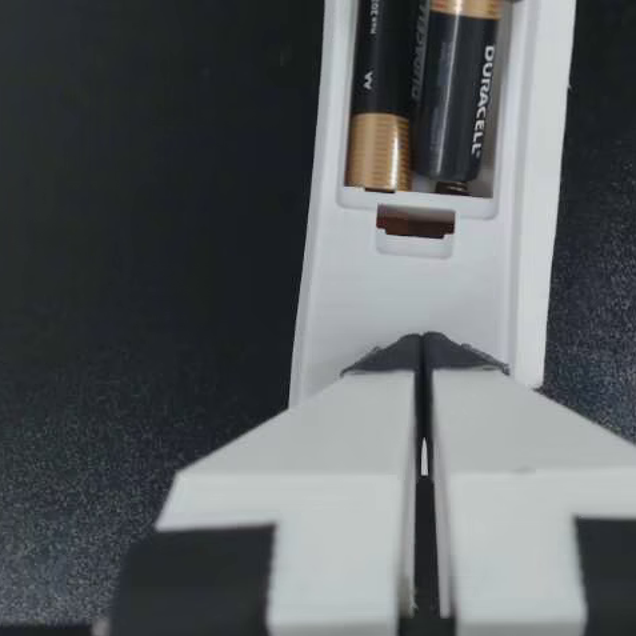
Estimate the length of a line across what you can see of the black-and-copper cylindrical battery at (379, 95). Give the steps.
True size: about 1.2 cm
Edges: (352, 95), (409, 96)
Size in pixels = sqrt((409 - 352)^2 + (96 - 95)^2) = 57 px
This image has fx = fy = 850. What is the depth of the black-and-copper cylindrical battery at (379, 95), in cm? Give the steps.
Depth = focal length * true size / size in pixels = 850 * 1.2 / 57 = 17.9 cm
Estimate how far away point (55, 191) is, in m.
0.190
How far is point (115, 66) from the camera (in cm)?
19.2
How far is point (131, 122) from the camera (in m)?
0.192
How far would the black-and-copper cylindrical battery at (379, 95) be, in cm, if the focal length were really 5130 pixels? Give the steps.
Depth = focal length * true size / size in pixels = 5130 * 1.2 / 57 = 108.0 cm
